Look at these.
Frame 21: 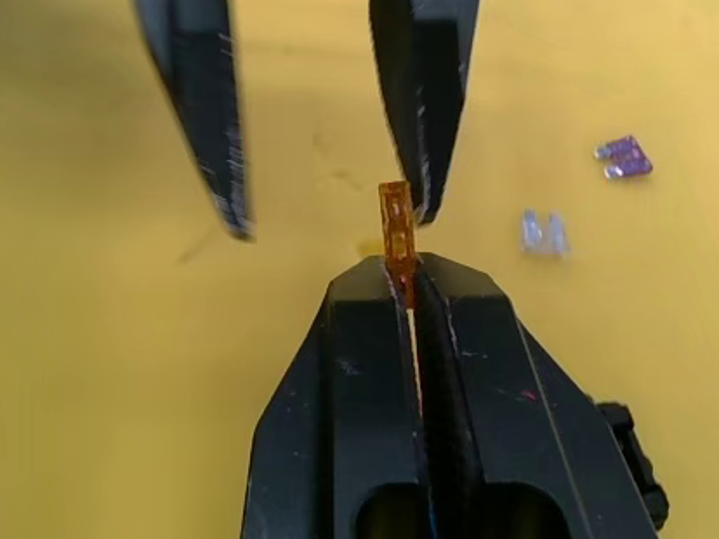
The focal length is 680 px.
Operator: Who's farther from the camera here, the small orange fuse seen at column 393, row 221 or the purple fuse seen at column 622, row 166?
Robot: the purple fuse
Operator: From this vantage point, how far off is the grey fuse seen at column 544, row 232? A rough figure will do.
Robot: 261 mm
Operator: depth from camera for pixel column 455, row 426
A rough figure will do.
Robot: 68 mm
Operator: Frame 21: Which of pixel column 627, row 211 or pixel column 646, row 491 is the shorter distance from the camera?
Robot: pixel column 646, row 491
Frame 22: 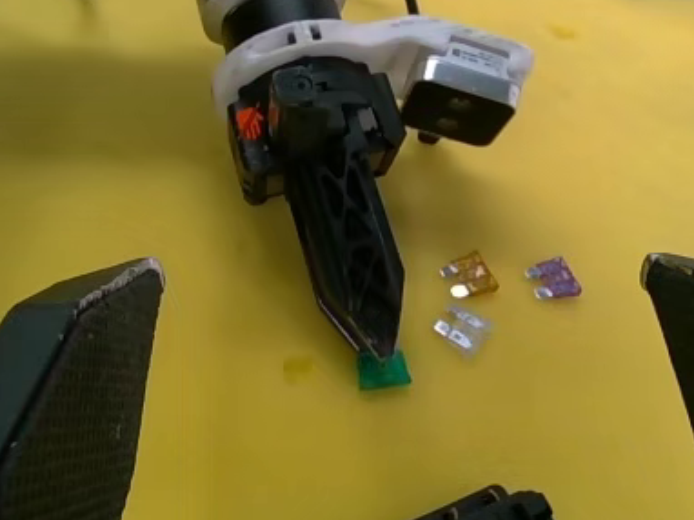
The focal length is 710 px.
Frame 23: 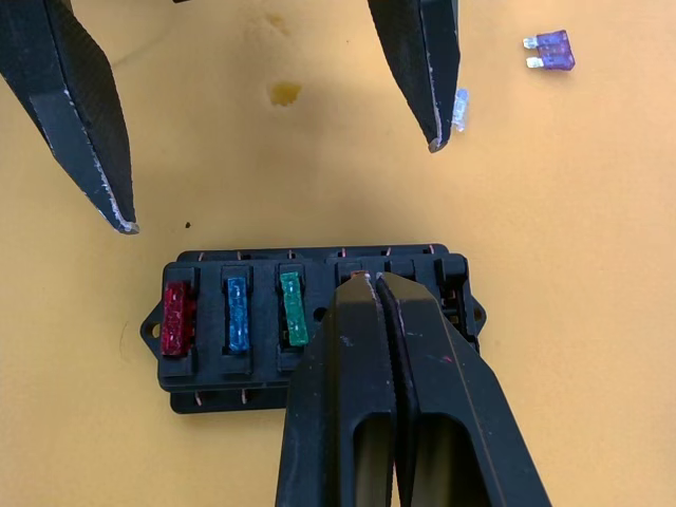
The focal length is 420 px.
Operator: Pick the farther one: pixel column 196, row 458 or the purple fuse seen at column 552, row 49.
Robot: the purple fuse seen at column 552, row 49
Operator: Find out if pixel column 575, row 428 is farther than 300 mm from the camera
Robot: no
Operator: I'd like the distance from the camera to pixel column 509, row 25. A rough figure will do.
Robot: 182 mm
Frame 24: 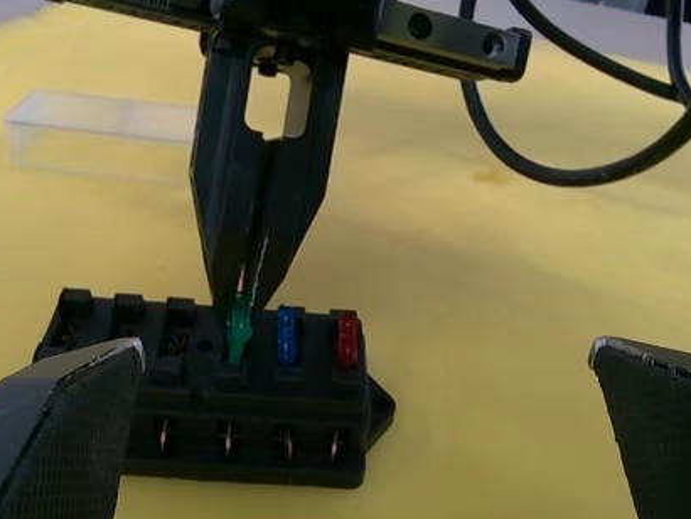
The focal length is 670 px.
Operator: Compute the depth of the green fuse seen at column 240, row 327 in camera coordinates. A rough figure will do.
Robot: 178 mm
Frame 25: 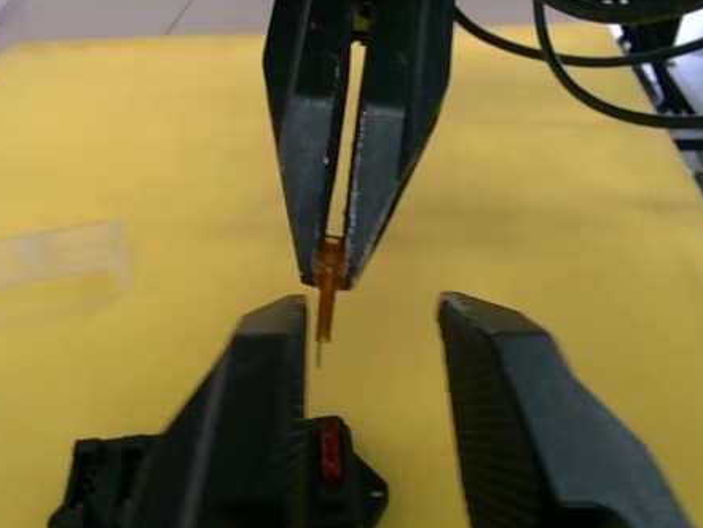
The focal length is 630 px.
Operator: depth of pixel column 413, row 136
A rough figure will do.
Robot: 111 mm
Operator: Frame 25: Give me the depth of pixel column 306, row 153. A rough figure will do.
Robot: 108 mm
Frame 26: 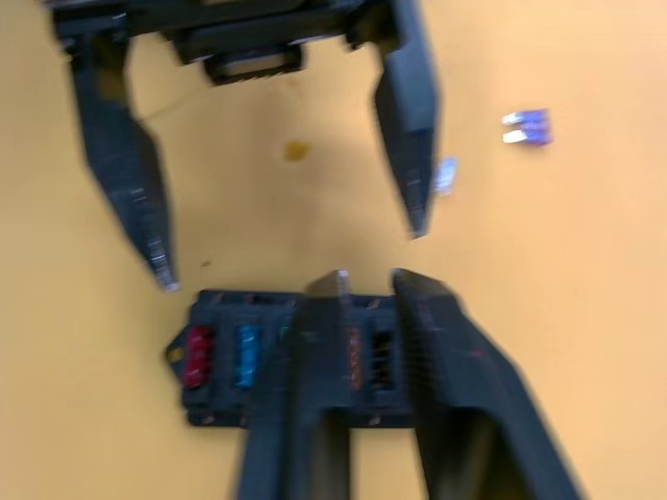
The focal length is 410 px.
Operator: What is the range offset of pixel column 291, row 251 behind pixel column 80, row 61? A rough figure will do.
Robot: 69 mm
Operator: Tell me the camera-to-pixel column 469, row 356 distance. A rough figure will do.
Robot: 68 mm
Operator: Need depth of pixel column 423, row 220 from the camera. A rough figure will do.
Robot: 125 mm
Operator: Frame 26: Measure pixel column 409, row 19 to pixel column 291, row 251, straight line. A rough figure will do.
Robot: 100 mm
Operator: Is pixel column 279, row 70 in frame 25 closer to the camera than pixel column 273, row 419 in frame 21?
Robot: no
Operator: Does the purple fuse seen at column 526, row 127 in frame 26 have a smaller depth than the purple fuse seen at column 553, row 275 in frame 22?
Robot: yes
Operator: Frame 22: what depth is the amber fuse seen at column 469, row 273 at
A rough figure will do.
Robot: 287 mm
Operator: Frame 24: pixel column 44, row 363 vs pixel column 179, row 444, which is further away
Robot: pixel column 179, row 444
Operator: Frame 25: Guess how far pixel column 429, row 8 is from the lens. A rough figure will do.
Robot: 124 mm
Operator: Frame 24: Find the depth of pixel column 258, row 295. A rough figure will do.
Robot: 180 mm
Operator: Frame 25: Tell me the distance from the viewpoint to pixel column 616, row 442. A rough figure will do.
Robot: 65 mm
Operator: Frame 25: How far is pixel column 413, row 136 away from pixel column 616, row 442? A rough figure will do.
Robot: 64 mm
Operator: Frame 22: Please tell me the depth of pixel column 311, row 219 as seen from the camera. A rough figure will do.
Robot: 251 mm
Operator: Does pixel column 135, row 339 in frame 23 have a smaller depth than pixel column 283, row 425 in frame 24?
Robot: yes
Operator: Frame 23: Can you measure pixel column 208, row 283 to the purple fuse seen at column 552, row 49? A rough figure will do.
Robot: 173 mm
